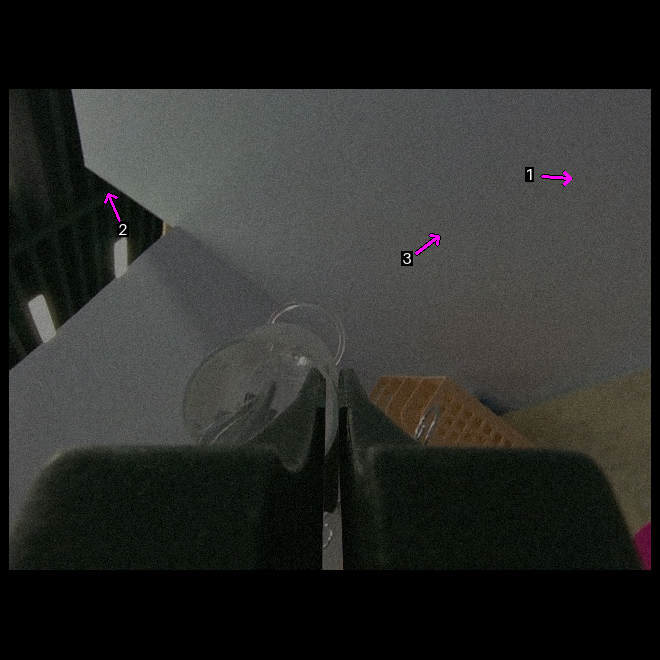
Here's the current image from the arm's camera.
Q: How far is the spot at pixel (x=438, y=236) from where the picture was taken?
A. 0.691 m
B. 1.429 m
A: A
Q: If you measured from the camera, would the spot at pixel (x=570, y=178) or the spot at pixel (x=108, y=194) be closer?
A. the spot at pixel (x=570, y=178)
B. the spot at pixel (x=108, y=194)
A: A
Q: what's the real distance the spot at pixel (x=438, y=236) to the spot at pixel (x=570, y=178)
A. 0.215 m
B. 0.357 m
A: A
